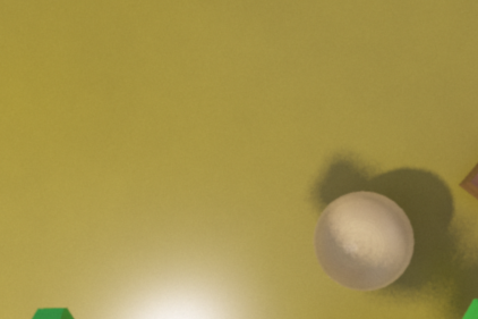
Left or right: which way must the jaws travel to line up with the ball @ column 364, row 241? Right.
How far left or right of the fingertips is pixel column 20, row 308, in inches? Left: 5.2 in.
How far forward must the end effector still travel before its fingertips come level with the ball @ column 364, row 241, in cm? 4.0 cm.
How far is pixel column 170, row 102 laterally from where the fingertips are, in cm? Left: 4.7 cm.
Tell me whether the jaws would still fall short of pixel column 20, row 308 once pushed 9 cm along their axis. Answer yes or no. No.
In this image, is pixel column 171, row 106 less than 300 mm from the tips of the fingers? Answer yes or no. Yes.
